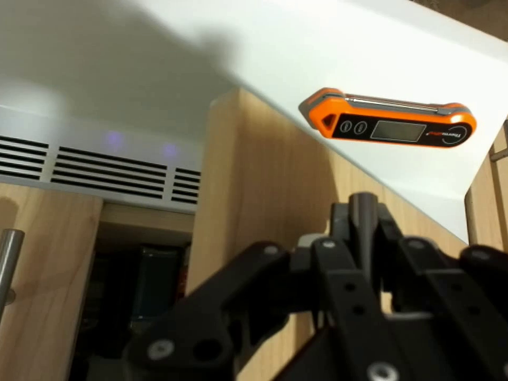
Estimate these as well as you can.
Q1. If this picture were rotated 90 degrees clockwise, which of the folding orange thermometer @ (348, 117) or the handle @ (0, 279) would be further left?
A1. The handle.

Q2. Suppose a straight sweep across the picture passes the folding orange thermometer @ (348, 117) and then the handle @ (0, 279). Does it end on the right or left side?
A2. Left.

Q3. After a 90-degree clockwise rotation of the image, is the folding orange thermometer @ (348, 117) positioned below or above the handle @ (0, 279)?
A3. Below.

